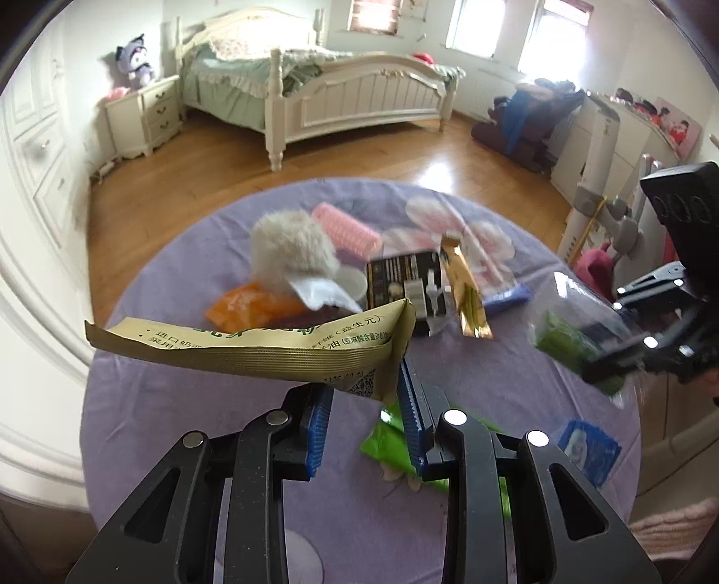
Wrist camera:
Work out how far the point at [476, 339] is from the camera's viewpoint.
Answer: 21.7 centimeters.
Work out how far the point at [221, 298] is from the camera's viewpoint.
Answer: 18.6 centimeters.
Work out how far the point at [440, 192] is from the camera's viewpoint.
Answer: 33.3 centimeters.
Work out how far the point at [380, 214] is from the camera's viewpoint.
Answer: 29.0 centimeters.
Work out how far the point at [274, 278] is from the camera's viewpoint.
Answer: 17.7 centimeters.
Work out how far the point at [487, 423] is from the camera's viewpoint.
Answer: 17.5 centimeters.
